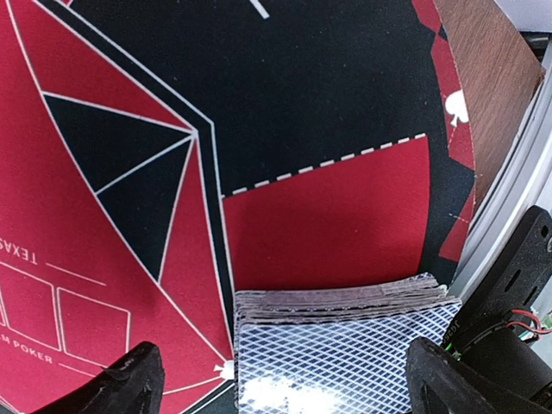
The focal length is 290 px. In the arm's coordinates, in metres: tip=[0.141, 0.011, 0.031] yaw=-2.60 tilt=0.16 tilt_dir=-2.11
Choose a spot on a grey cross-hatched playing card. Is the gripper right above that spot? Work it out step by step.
Grey cross-hatched playing card: at (307, 362)
Spot straight below the gripper: (284, 362)
Gap right in the picture ≈ 0.008 m
Gap up in the picture ≈ 0.002 m
Picture right, in the arm's axes = (cos(yaw), sin(yaw)) = (cos(-2.60), sin(-2.60)) = (-0.857, -0.516)
Picture up, in the arm's axes = (-sin(yaw), cos(yaw)) = (0.516, -0.857)
Move = gap right × picture right + gap up × picture up = 0.008 × (-0.857, -0.516) + 0.002 × (0.516, -0.857) = (-0.006, -0.006) m
Goal = tip + move = (0.141, 0.011) + (-0.006, -0.006) = (0.135, 0.005) m
Distance to move = √((-0.006)² + (-0.006)²) = 0.008 m
Lined up (within 0.02 m)? 0.008 < 0.02, so yes
